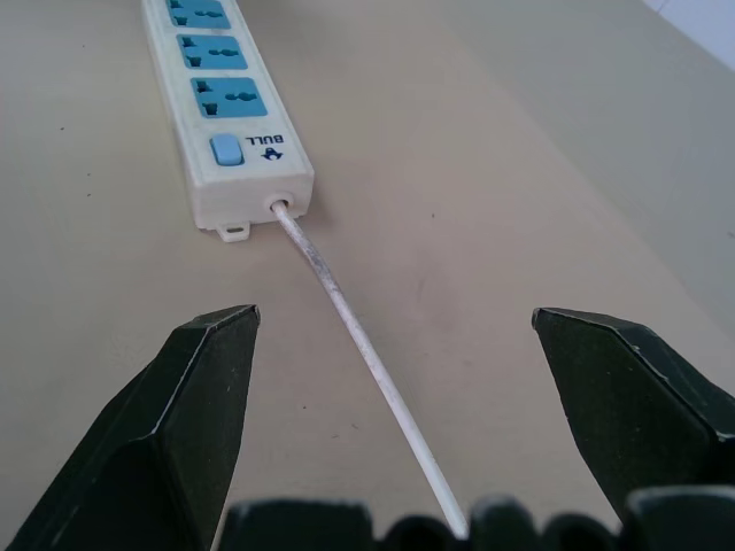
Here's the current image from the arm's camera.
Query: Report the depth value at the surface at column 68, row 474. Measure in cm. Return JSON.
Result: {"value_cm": 5.6}
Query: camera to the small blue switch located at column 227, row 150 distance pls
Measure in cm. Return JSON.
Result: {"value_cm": 20.8}
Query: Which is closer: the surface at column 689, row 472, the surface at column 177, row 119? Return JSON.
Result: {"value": "surface at column 689, row 472"}
